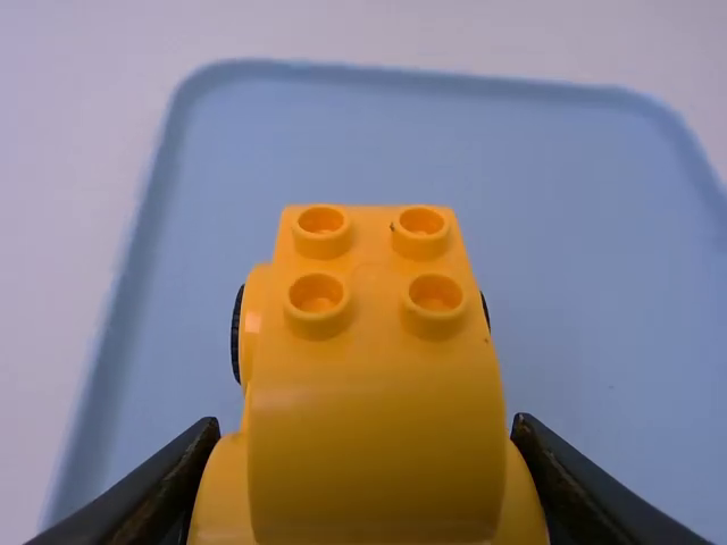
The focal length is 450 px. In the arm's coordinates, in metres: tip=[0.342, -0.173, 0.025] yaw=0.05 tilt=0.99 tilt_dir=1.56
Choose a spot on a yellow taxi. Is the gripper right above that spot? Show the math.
Yellow taxi: pixel (375, 397)
Spot straight below the gripper: (368, 441)
Offset right in the image ~ -0.003 m
Offset up in the image ~ -0.003 m
Image right, in the arm's axes = (cos(yaw), sin(yaw)) = (cos(0.05), sin(0.05)) = (0.999, 0.050)
Image up, in the arm's axes = (-sin(yaw), cos(yaw)) = (-0.050, 0.999)
Move = offset right * image right + offset up * image up = -0.003 * (0.999, 0.050) + (-0.003) * (-0.050, 0.999) = (-0.003, -0.003) m
Goal = tip + move = (0.342, -0.173) + (-0.003, -0.003) = (0.339, -0.176) m
Distance to move = sqrt((-0.003)**2 + (-0.003)**2) = 0.004 m
Lined up (within 0.02 m)? 0.004 < 0.02, so yes
